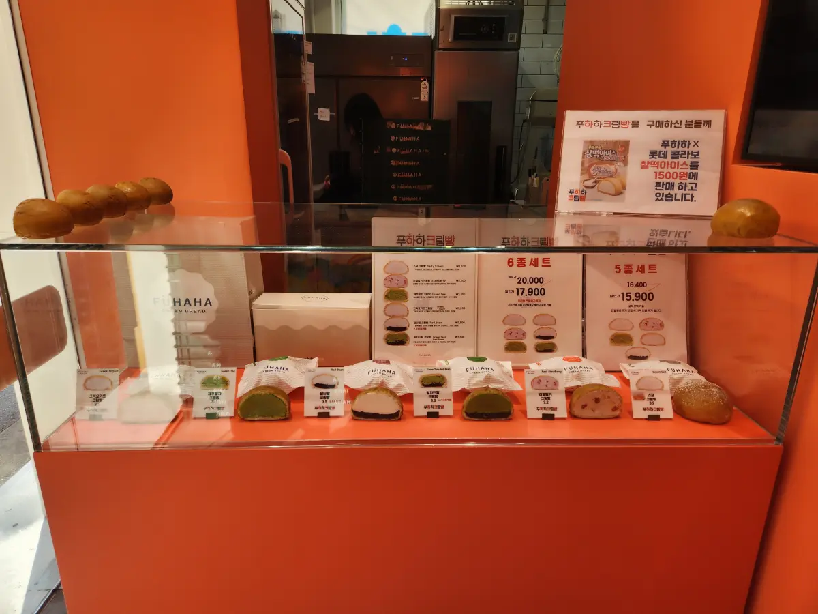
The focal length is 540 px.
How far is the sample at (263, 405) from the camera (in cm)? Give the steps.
Endpoints: (237, 403), (290, 403)
Actual size ≈ 8.8 cm
Apparent size = 290 - 237 = 53 px
Depth = focal length · actual size / apparent size = 540 · 8.8 / 53 = 89.7 cm
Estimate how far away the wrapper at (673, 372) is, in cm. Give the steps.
Endpoints: (619, 364), (705, 380)
Actual size ≈ 16.3 cm
Apparent size = √((705 - 619)² + (380 - 364)²) = 87 px
Depth = focal length · actual size / apparent size = 540 · 16.3 / 87 = 101.2 cm
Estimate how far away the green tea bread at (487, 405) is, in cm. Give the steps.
Endpoints: (462, 404), (513, 404)
Actual size ≈ 8.5 cm
Apparent size = 513 - 462 = 51 px
Depth = focal length · actual size / apparent size = 540 · 8.5 / 51 = 90.0 cm
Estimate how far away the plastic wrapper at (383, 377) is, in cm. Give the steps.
Endpoints: (344, 371), (412, 380)
Actual size ≈ 12.8 cm
Apparent size = √((412 - 344)² + (380 - 371)²) = 69 px
Depth = focal length · actual size / apparent size = 540 · 12.8 / 69 = 100.2 cm
